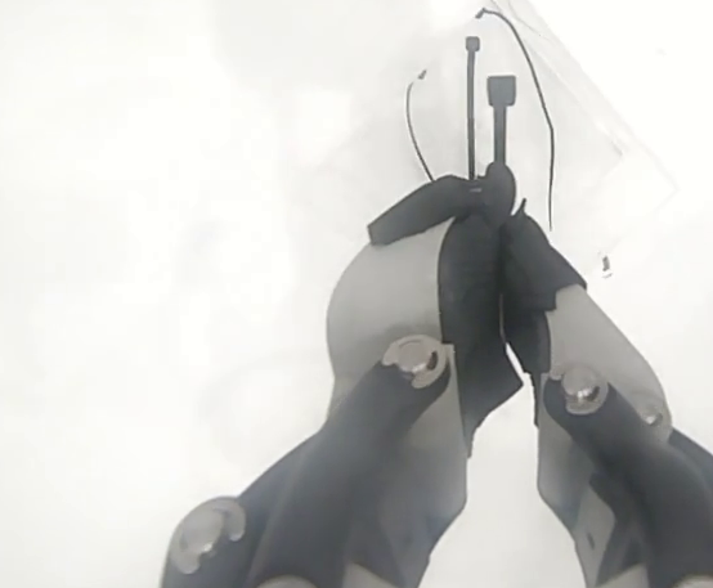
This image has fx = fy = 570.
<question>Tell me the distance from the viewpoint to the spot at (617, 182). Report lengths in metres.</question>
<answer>0.22m</answer>
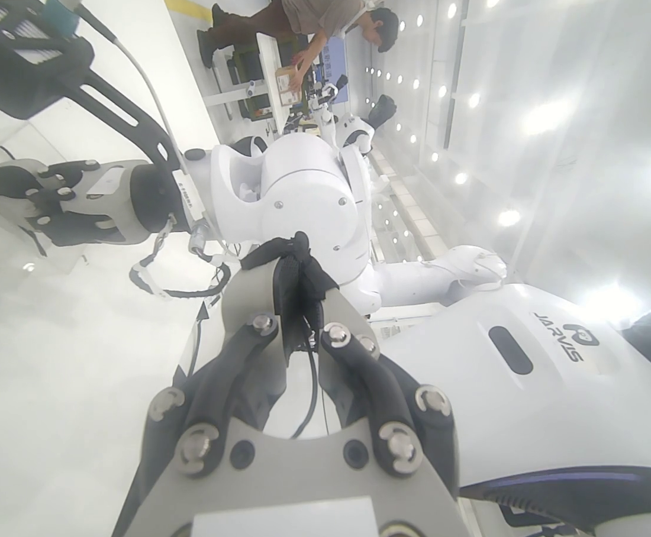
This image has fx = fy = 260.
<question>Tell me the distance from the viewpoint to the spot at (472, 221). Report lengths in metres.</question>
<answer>5.24m</answer>
